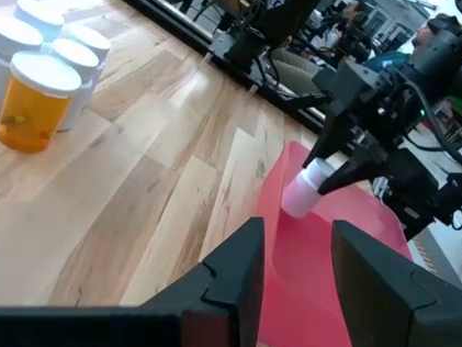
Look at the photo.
| sideways alignment to the cap near [68, 51] | Left by 18 cm. |
| TCP correction for the orange pill bottle | Left by 17 cm and up by 3 cm. |
| vertical gripper jog to the cap near [68, 51] in wrist frame | Up by 5 cm. |
